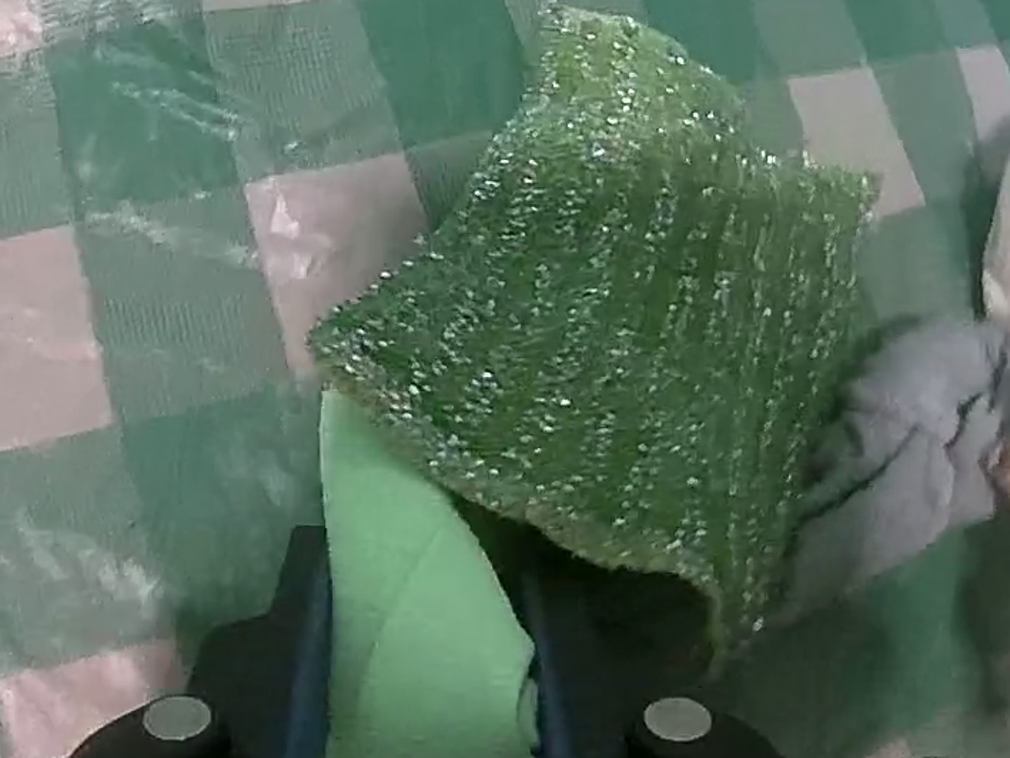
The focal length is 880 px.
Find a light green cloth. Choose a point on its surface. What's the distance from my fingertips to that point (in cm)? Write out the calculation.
Where the fingertips would meet: at (416, 553), depth ~ 13.1 cm
Light green cloth: at (427, 655), depth ~ 9.3 cm
Ahead = object depth - fingertip depth = 9.3 - 13.1 = -3.8 cm
Right of the fingertips ~ 0.1 cm
Down from the fingertips ~ 0.2 cm
Distance = sqrt(ahead**2 + right**2 + down**2) = sqrt((-3.8)**2 + 0.1**2 + 0.2**2) = 3.8 cm
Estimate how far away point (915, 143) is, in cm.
18.1
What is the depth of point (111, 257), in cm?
13.7
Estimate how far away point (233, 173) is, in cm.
14.5
